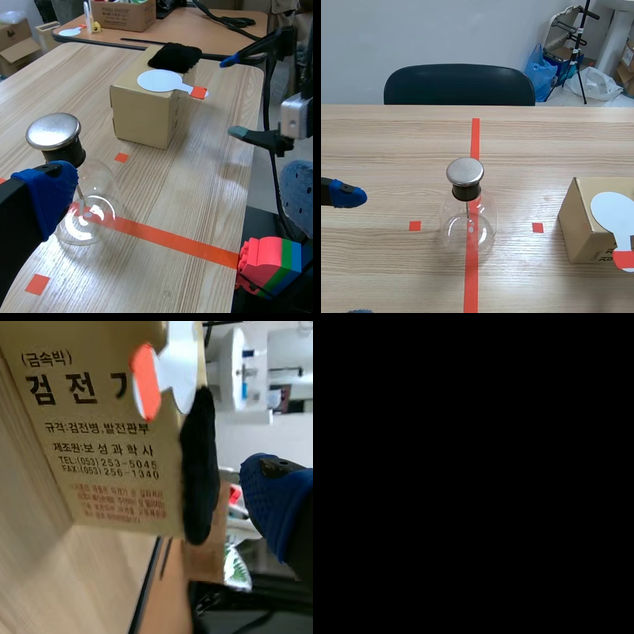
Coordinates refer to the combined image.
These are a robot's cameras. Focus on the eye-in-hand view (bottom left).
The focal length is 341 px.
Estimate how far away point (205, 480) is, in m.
0.22
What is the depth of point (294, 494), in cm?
8.5
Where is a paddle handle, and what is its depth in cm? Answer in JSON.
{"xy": [146, 390], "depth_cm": 13.9}
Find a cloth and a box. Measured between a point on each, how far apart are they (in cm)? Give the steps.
Cloth: at (197, 464), depth ≈ 21.0 cm
Box: at (102, 430), depth ≈ 21.2 cm
Offset across the image ≈ 6.3 cm
Depth offset = 21.2 - 21.0 = 0.2 cm
Straight-line distance = sqrt(offset across the image^2 + depth offset^2) = sqrt(6.3^2 + 0.2^2) = 6.3 cm
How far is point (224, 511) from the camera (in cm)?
70.1
